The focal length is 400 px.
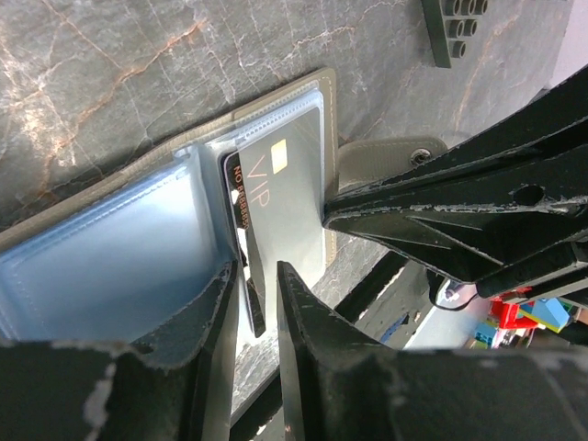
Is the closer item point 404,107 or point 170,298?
point 170,298

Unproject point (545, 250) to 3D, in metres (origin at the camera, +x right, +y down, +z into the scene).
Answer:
(0.099, 0.012, 0.165)

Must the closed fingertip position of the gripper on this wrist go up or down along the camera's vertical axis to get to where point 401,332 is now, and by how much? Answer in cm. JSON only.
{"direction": "down", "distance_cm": 8.2}

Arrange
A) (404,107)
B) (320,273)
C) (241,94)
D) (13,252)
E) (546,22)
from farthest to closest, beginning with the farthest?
(546,22) → (404,107) → (320,273) → (241,94) → (13,252)

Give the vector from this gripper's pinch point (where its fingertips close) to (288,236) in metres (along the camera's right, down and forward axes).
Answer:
(0.011, -0.012, 0.018)

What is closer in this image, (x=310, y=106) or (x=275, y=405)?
(x=310, y=106)

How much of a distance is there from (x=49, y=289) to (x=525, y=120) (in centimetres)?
17.2

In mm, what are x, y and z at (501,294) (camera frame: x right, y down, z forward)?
(95, 34, 190)

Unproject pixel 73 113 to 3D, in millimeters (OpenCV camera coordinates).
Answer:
(-54, -26, 93)

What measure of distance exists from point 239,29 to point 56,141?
66 mm

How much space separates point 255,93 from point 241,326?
0.088 meters

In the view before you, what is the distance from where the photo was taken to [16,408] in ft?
0.093

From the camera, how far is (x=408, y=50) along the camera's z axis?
0.710 ft

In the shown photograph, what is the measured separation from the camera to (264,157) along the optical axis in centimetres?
13.9

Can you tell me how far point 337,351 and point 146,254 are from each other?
6.6 cm

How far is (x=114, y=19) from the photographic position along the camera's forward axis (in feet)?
0.308

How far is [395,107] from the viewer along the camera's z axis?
22.7 centimetres

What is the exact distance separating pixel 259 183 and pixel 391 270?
0.203 meters

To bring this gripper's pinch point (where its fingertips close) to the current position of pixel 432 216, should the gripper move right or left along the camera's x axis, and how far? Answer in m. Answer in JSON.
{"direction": "right", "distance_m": 0.073}

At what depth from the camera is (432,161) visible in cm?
17.2

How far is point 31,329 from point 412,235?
6.10 inches

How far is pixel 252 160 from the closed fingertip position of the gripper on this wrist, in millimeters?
42

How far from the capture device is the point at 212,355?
70 millimetres

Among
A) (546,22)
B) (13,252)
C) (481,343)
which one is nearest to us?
(13,252)

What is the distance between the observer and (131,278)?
111 mm

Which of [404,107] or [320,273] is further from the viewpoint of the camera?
[404,107]

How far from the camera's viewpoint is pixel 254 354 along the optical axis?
0.636ft
